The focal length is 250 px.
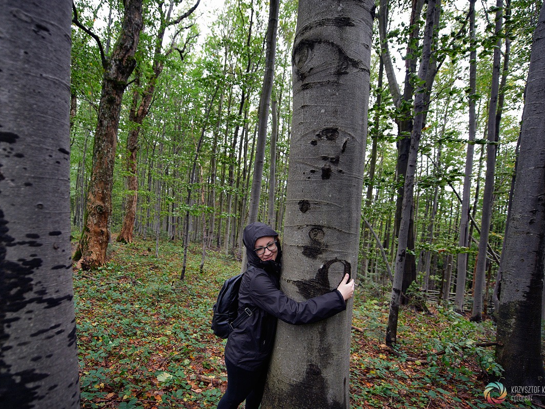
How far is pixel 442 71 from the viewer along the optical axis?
11.7 m

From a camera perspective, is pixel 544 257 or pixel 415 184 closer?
pixel 544 257

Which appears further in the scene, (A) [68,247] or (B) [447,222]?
(B) [447,222]

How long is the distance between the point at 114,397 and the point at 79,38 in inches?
396

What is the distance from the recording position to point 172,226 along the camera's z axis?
2150 cm

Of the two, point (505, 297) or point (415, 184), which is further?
point (415, 184)

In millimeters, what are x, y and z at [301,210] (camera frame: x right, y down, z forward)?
(165, 36, 1490)

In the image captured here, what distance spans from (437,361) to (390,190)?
813 cm

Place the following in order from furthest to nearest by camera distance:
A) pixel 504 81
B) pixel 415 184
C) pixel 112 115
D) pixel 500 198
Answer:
pixel 500 198 → pixel 504 81 → pixel 112 115 → pixel 415 184

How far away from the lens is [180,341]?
4.40m

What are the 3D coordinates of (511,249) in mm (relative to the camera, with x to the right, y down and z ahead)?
(3310, 618, 3614)

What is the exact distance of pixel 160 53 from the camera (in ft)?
26.2

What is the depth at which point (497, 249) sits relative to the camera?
1817cm

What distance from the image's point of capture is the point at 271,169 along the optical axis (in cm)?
1042

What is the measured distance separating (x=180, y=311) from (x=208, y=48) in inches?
425

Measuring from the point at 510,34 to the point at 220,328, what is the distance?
6021 mm

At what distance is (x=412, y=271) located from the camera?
7.60 meters

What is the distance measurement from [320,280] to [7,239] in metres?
1.34

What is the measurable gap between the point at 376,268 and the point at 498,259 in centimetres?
482

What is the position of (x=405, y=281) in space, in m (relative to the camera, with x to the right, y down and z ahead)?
(3.91, 2.26, 7.59)

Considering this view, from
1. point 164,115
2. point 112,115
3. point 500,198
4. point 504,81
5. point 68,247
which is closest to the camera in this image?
point 68,247

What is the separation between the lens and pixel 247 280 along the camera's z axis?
181cm

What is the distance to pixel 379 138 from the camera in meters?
4.92
